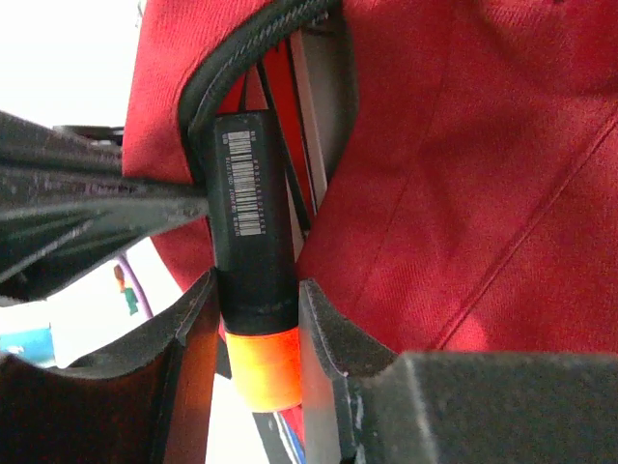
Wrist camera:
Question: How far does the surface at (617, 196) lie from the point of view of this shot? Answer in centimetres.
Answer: roughly 11.0 centimetres

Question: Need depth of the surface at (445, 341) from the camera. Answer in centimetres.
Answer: roughly 15.9 centimetres

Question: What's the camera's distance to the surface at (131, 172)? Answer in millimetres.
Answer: roughly 131 millimetres

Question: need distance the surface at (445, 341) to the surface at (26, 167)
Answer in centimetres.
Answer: roughly 15.1 centimetres

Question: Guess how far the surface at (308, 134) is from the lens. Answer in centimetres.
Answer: roughly 16.2 centimetres

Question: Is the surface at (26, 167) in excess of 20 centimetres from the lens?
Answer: no

